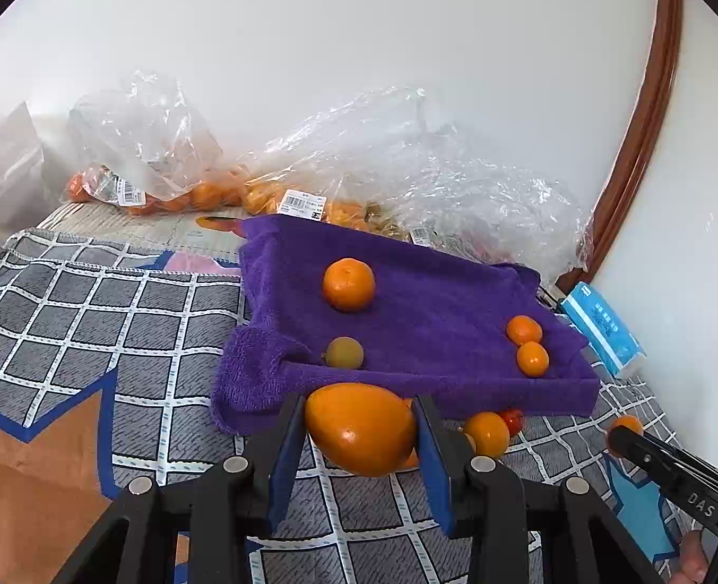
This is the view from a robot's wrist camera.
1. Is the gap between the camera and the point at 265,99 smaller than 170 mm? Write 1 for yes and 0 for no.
0
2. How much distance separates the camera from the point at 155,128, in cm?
~21.9 cm.
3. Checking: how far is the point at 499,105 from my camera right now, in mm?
~451 mm.
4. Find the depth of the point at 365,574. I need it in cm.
~10.4 cm.
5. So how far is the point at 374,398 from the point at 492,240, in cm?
~38.4 cm.
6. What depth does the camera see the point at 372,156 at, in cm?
~40.7 cm.
